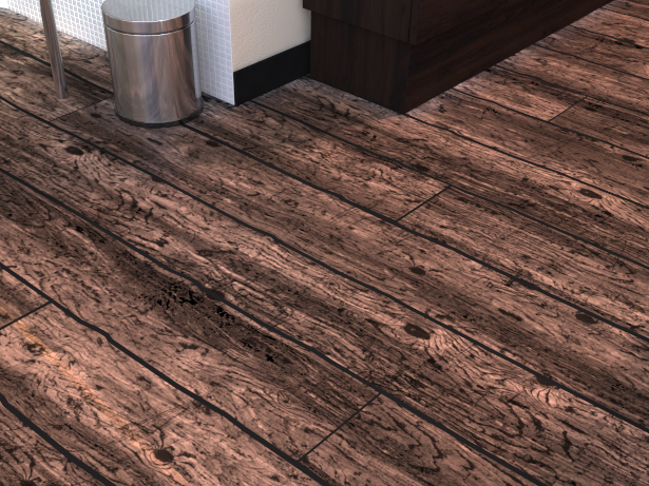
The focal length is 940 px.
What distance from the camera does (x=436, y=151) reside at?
2.22m

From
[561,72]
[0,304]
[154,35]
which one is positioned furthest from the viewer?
[561,72]

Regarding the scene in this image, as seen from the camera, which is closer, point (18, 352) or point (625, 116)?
point (18, 352)

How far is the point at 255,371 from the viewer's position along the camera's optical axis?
1.59 meters

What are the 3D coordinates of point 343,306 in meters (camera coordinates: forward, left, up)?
(1.74, -0.04, -0.12)

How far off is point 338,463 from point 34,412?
495mm

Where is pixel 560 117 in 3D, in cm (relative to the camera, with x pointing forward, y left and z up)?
(238, -60, 32)

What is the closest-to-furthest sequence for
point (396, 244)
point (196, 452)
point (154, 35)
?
point (196, 452) → point (396, 244) → point (154, 35)

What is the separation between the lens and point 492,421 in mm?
1511

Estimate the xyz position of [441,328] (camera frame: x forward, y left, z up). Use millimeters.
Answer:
(1692, -212, -154)

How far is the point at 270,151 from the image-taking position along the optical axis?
2205 millimetres

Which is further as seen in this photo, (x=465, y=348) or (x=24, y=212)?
(x=24, y=212)

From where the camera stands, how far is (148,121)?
7.47ft

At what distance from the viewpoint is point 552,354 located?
5.38ft

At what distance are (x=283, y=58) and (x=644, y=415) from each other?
136 cm

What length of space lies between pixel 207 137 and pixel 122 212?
14.3 inches

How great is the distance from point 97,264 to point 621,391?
3.27 ft

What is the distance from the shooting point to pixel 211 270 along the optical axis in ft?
5.97

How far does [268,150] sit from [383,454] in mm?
959

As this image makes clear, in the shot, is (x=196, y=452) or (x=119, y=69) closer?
(x=196, y=452)

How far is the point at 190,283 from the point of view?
1786 mm

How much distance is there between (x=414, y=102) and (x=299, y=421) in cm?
112

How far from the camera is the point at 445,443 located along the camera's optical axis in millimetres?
1474
